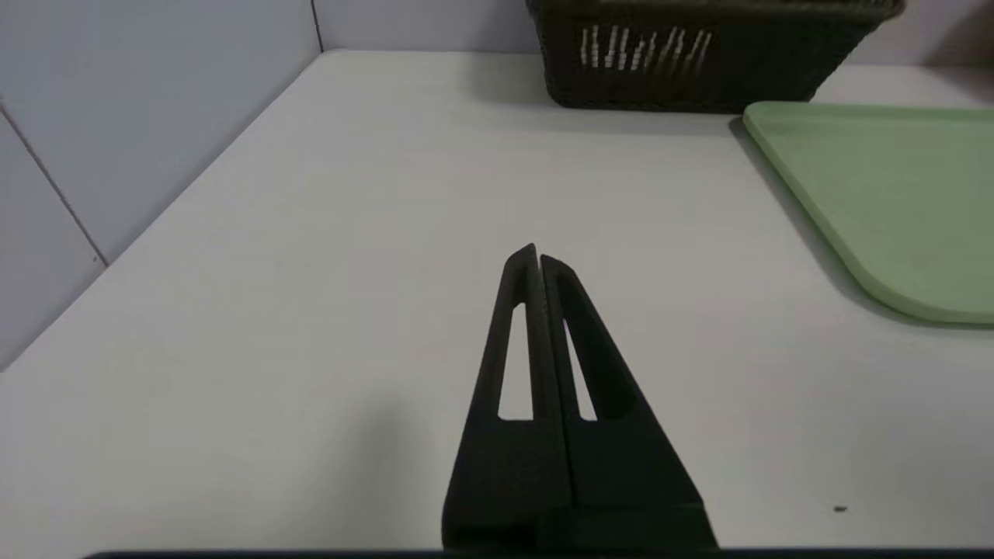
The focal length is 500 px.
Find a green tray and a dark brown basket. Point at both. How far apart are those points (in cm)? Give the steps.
Green tray: at (885, 168), depth ≈ 37.7 cm
Dark brown basket: at (643, 55), depth ≈ 40.9 cm
Difference across the image ≈ 20.2 cm
Depth difference = 40.9 − 37.7 = 3.2 cm
Total distance = √(difference across the image² + depth difference²) = √(20.2² + 3.2²) = 20.5 cm
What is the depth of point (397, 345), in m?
0.244
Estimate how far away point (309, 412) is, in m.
0.214
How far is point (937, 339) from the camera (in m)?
0.248
